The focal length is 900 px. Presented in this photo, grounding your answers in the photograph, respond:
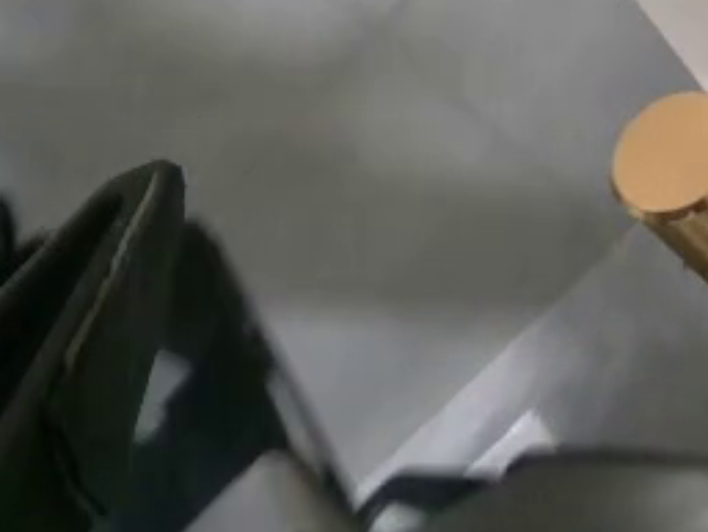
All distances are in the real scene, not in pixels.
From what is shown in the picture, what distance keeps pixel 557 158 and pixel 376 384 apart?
341 millimetres

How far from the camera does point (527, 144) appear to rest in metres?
0.802

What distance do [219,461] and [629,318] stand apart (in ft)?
1.910

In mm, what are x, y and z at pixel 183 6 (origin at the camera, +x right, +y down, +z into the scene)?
(-117, -181, 636)

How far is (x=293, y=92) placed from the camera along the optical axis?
27.77 inches

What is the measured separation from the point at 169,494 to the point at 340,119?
345mm

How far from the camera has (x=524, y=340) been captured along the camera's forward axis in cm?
102.8

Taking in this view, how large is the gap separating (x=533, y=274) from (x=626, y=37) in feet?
0.962

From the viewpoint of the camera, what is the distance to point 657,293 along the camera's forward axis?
0.917 m

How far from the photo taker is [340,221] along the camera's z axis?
820 mm

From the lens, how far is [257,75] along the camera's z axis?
0.687 metres

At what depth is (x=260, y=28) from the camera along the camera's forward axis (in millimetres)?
660

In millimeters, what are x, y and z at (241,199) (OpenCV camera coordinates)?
(-93, -57, 776)

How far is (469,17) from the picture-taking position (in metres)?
0.686

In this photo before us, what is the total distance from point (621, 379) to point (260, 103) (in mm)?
486

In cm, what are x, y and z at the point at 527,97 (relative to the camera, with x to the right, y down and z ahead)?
(15.1, -14.5, 75.9)

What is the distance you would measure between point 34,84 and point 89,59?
4.2cm

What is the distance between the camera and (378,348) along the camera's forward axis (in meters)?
0.971
